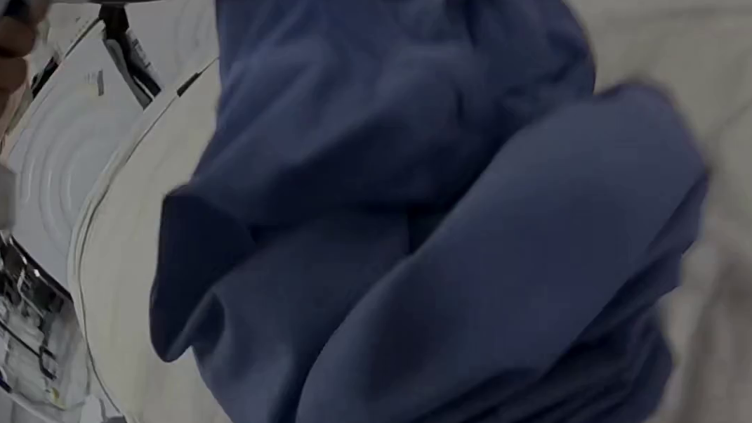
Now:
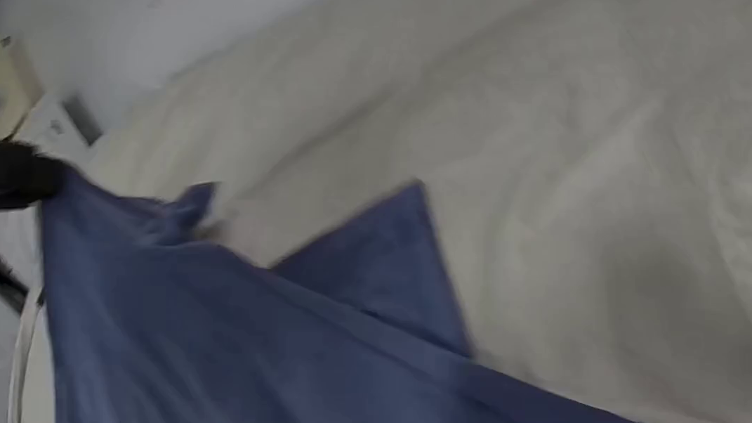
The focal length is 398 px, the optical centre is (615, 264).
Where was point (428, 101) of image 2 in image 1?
out of view
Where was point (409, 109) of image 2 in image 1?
out of view
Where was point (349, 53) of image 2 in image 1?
out of view
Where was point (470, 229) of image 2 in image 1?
out of view
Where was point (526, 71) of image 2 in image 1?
out of view
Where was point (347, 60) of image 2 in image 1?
out of view
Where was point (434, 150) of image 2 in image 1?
out of view
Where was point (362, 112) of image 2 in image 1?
out of view
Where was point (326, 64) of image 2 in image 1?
out of view
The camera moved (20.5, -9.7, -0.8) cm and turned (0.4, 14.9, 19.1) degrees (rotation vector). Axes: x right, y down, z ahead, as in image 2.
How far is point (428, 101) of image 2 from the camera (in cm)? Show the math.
Same point in image 1: out of view, so can't triangulate
Depth by eye ≈ 30.2 cm
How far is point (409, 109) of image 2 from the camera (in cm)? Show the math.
Same point in image 1: out of view, so can't triangulate
Depth by eye ≈ 29.7 cm
